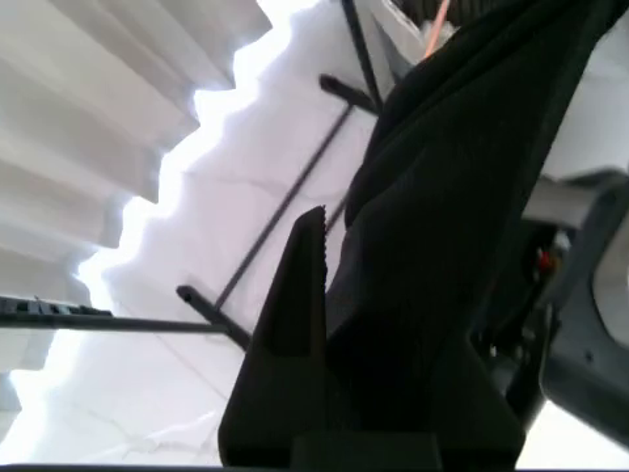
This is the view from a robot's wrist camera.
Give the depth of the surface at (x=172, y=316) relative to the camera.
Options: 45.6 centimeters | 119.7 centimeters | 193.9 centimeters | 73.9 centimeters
119.7 centimeters
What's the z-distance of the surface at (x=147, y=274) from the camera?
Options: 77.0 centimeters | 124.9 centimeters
124.9 centimeters
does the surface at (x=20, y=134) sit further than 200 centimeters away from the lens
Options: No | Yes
No
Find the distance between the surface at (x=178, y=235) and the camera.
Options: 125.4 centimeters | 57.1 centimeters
125.4 centimeters
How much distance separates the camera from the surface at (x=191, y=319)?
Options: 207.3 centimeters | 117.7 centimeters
117.7 centimeters
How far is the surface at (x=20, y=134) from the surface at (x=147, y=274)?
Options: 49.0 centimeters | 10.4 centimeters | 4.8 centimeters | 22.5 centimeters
49.0 centimeters
